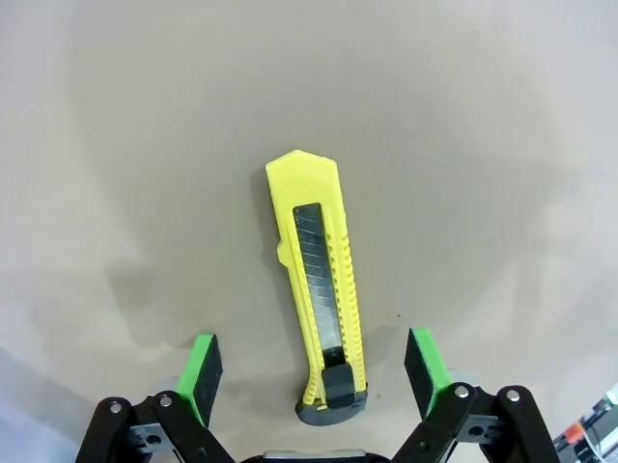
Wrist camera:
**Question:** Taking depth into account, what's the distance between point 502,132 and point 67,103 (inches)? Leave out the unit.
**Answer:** 6.4

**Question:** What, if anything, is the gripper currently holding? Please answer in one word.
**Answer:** Nothing

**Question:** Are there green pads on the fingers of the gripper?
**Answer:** Yes, there are.

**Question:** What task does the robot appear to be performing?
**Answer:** Approaching an object to grasp it

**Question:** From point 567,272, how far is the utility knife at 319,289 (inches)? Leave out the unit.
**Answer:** 5.9

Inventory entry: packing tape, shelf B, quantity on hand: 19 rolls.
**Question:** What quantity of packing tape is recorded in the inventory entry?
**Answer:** The recorded quantity of packing tape is 19 rolls.

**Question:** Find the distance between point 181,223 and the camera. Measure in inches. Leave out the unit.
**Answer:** 4.8

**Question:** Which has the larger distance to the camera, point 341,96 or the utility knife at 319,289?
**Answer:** utility knife at 319,289

